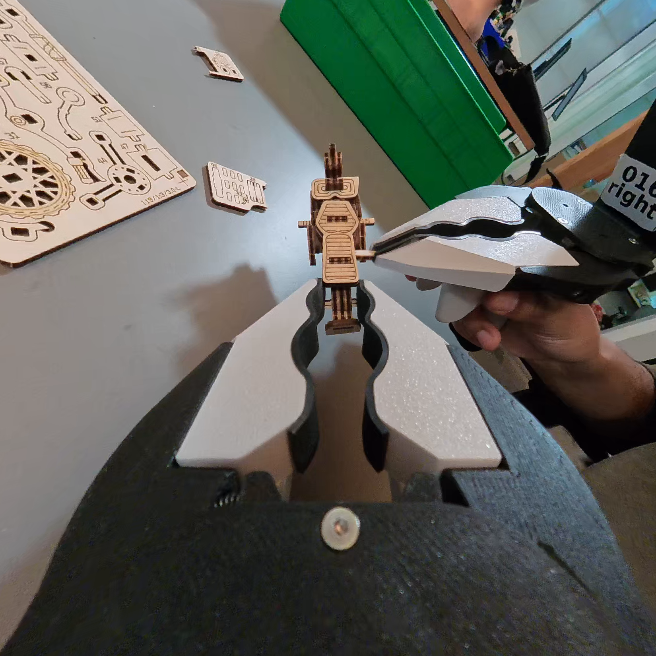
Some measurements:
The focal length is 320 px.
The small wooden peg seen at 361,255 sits 147 mm from the camera.
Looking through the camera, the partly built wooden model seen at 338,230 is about 139 mm away.
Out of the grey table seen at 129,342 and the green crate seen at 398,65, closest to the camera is the grey table.
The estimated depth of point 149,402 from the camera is 122 mm.
